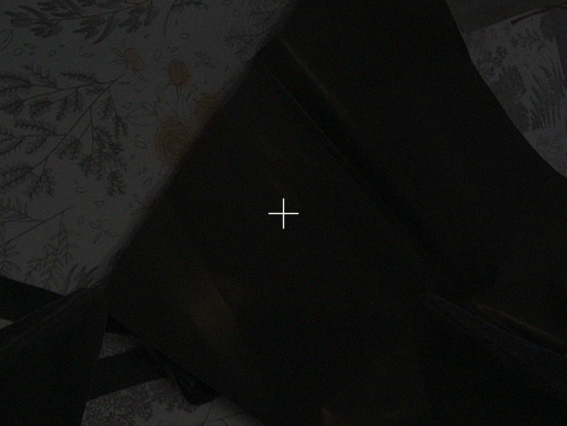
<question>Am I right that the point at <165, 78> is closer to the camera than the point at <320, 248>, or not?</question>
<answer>Yes</answer>
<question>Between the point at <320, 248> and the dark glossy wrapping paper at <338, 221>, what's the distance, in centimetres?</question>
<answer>~3.6 centimetres</answer>
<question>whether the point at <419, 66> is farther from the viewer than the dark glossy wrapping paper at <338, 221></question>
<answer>Yes</answer>
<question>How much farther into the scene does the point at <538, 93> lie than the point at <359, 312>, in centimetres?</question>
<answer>~30.1 centimetres</answer>
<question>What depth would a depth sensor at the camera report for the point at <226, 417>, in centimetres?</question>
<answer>~40.7 centimetres</answer>
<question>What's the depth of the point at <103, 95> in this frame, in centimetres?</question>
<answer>~36.4 centimetres</answer>
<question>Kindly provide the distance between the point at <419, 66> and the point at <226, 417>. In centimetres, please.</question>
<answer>~42.8 centimetres</answer>
